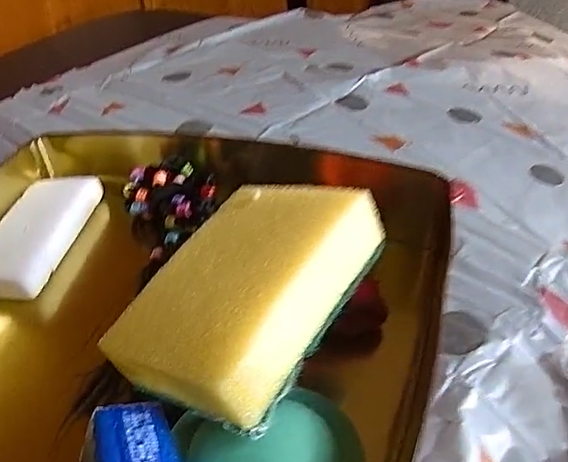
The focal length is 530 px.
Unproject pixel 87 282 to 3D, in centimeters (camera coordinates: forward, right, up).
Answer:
(28.4, -11.1, -2.7)

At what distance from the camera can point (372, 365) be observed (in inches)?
9.27

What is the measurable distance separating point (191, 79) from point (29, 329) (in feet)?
1.15

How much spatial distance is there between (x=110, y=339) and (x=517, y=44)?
63.5 centimetres

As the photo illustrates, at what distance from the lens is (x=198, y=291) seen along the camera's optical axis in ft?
0.62

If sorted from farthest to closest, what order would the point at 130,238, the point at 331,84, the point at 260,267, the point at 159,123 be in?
the point at 331,84 > the point at 159,123 > the point at 130,238 > the point at 260,267

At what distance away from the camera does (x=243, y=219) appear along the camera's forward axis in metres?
0.22

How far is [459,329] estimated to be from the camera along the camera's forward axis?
25.2cm

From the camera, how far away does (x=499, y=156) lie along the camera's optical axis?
1.282 feet

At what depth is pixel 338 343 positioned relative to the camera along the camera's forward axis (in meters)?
0.25

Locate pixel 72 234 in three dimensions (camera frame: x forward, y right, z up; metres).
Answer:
(0.301, -0.126, 0.001)

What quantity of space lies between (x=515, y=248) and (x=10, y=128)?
18.24 inches

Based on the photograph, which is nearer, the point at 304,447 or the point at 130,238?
the point at 304,447

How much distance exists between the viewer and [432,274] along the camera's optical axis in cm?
26.3

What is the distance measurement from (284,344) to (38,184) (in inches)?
9.60

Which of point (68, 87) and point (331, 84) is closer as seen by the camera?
point (331, 84)

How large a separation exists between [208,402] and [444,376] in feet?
0.39

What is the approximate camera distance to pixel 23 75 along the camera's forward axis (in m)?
0.63

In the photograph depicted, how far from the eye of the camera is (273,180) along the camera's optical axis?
31.0 centimetres

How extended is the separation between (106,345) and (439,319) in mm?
127

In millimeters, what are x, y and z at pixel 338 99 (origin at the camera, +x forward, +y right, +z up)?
(467, 52, 120)

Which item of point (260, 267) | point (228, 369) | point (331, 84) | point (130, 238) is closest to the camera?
point (228, 369)

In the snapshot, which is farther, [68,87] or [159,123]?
[68,87]
